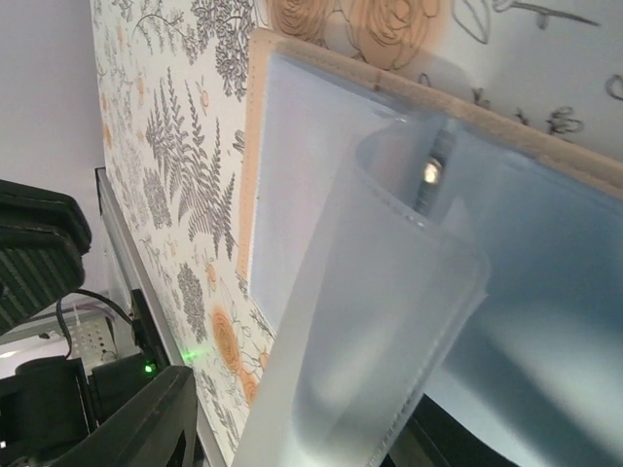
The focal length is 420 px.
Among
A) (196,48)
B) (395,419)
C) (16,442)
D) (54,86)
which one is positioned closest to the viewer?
(395,419)

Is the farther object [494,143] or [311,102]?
[311,102]

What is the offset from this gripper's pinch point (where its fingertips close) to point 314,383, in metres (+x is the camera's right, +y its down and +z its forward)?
(0.007, 0.001, 0.005)

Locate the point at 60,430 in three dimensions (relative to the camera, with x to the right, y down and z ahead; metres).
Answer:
(-0.210, 0.165, 0.329)

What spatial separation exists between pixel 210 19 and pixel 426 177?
0.14 meters

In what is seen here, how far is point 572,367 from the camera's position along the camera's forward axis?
82 mm

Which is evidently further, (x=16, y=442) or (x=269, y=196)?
(x=16, y=442)

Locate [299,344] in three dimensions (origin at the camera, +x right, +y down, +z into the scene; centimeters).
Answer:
(-0.3, 2.8, 10.5)

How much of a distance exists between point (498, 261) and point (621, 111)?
0.109 feet

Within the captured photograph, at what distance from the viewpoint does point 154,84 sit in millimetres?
268

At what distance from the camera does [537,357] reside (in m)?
0.09

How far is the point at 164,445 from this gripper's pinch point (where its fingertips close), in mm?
30

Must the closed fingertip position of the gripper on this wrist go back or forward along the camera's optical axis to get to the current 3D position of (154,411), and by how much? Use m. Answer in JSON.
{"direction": "back", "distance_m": 0.027}

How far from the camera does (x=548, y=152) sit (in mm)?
78

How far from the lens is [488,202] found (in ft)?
0.28

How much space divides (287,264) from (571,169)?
3.48 inches

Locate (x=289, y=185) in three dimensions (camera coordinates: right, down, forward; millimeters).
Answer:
(-7, -15, 130)

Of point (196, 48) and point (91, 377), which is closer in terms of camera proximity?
point (196, 48)

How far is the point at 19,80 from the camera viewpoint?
1.438 feet

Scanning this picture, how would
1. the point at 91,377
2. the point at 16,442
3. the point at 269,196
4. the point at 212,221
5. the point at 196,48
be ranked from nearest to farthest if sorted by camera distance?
the point at 269,196
the point at 196,48
the point at 212,221
the point at 16,442
the point at 91,377

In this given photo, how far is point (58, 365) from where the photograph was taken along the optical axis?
14.12 inches

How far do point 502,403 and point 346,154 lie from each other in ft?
0.22

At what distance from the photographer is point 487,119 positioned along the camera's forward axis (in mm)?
86

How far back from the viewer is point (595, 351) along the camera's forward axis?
78mm

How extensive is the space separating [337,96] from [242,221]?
9.4cm

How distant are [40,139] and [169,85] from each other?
36.1cm

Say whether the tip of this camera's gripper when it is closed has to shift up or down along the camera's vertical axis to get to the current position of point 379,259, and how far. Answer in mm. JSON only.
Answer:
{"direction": "up", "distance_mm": 29}
